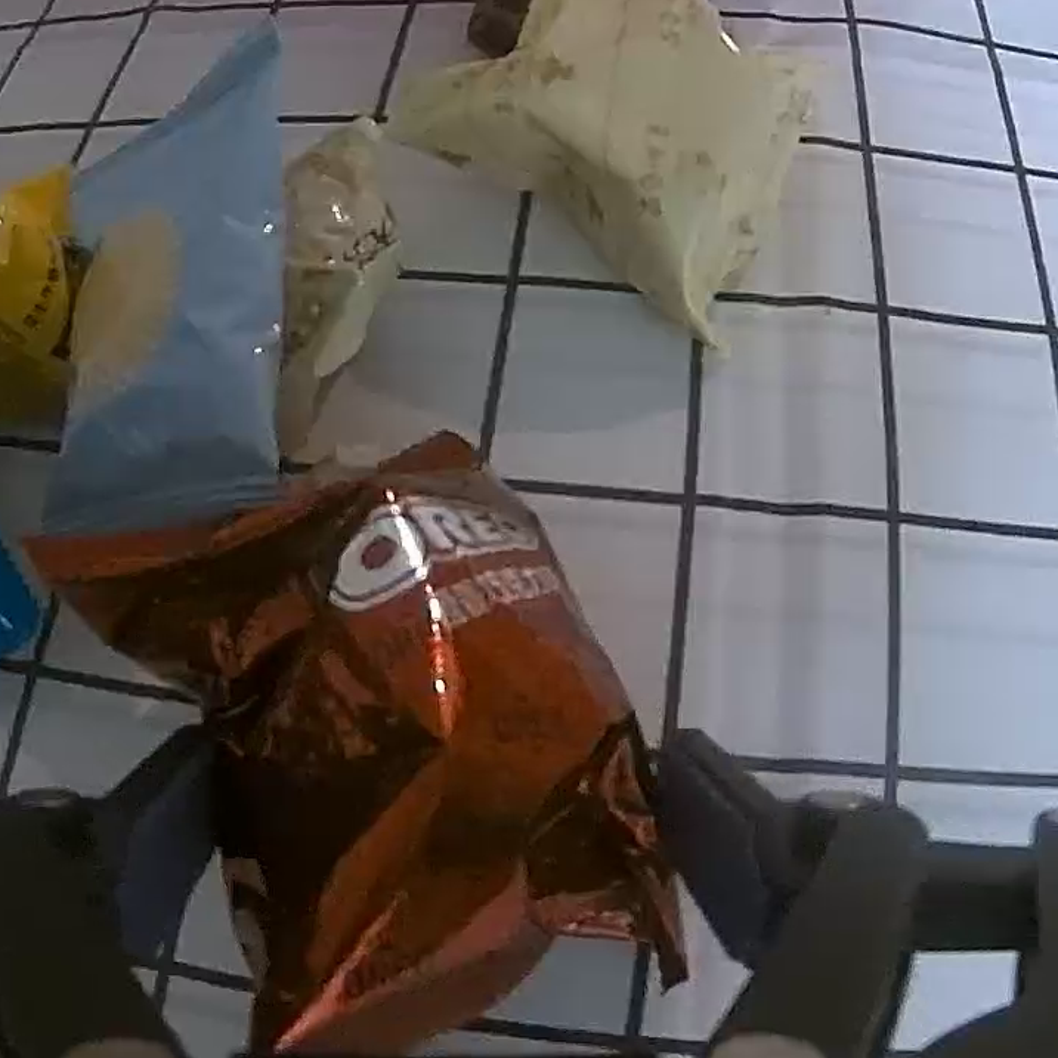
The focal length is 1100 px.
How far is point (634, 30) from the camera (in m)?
0.19
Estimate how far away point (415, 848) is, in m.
0.11
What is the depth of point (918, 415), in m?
0.20
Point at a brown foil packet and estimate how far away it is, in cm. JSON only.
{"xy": [435, 804], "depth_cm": 11.3}
